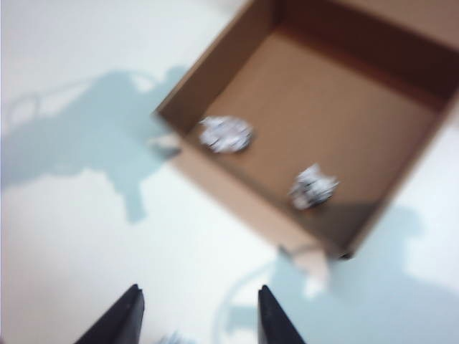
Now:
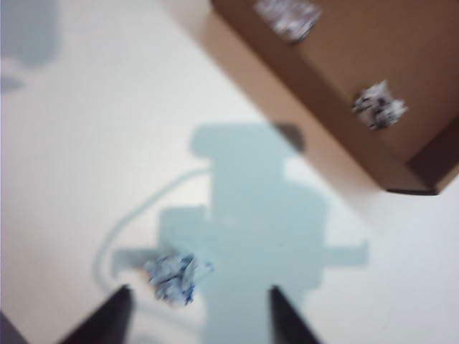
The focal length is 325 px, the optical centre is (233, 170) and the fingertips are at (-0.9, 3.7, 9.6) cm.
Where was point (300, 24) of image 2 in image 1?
[240, 137]
